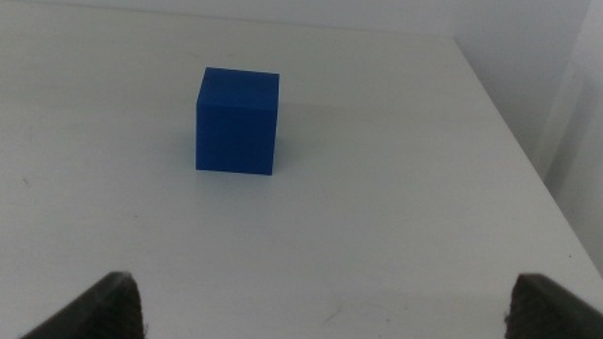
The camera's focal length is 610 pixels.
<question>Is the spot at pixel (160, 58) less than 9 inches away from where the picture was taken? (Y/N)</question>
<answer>N.</answer>
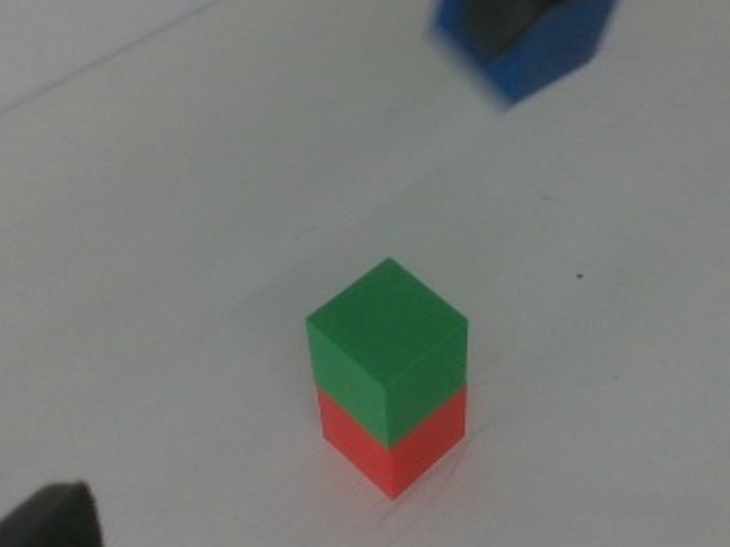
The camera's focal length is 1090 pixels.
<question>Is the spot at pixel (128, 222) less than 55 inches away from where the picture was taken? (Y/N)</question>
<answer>Y.</answer>
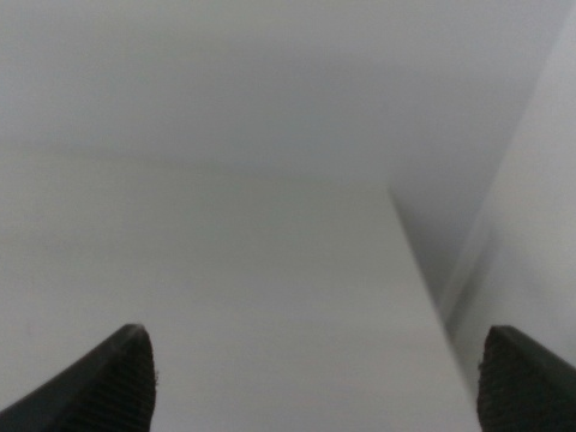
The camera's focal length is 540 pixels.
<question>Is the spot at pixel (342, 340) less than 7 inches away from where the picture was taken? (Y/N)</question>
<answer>N.</answer>
